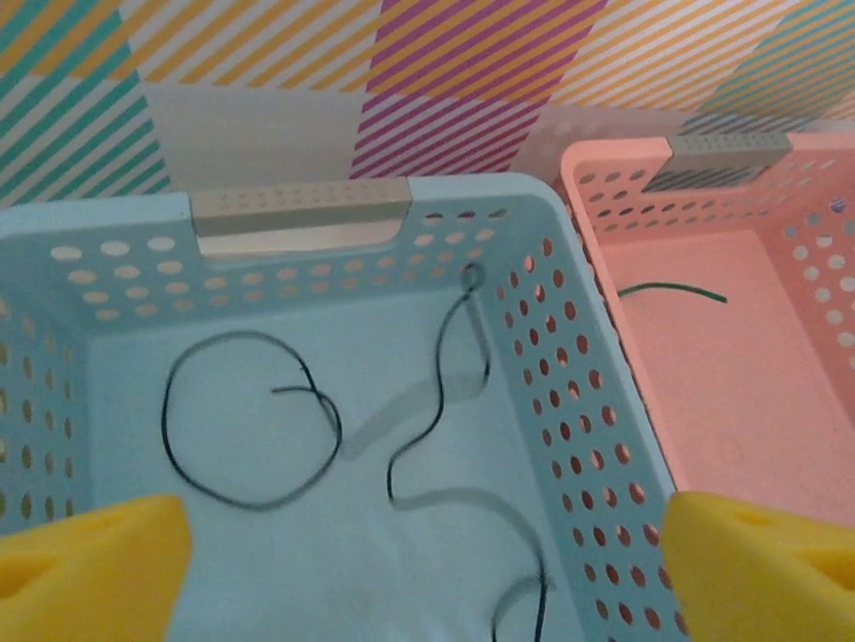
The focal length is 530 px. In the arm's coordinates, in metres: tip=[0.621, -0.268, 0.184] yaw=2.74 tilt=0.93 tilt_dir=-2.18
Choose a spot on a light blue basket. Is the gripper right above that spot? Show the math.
Light blue basket: at (111, 288)
Going straight down, the gripper lands at: (329, 550)
Error right in the image ≈ -0.093 m
Error up in the image ≈ 0.090 m
Image right, in the arm's axes = (cos(yaw), sin(yaw)) = (cos(2.74), sin(2.74)) = (-0.920, 0.391)
Image up, in the arm's axes = (-sin(yaw), cos(yaw)) = (-0.391, -0.920)
Move = error right * image right + error up * image up = -0.093 * (-0.920, 0.391) + 0.090 * (-0.391, -0.920) = (0.050, -0.119) m
New position = tip + move = (0.621, -0.268) + (0.050, -0.119) = (0.671, -0.387) m
Length of the move = sqrt(0.050^2 + (-0.119)^2) = 0.129 m
Lined up (within 0.02 m)? 0.129 >= 0.02, so no
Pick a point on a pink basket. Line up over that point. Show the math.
Pink basket: at (746, 380)
Going straight down, the gripper lands at: (329, 550)
Error right in the image ≈ 0.236 m
Error up in the image ≈ 0.092 m
Image right, in the arm's axes = (cos(yaw), sin(yaw)) = (cos(2.74), sin(2.74)) = (-0.920, 0.391)
Image up, in the arm's axes = (-sin(yaw), cos(yaw)) = (-0.391, -0.920)
Move = error right * image right + error up * image up = 0.236 * (-0.920, 0.391) + 0.092 * (-0.391, -0.920) = (-0.253, 0.008) m
New position = tip + move = (0.621, -0.268) + (-0.253, 0.008) = (0.368, -0.260) m
Length of the move = sqrt((-0.253)^2 + 0.008^2) = 0.253 m
Lined up to begin with (within 0.02 m)? 0.253 >= 0.02, so no
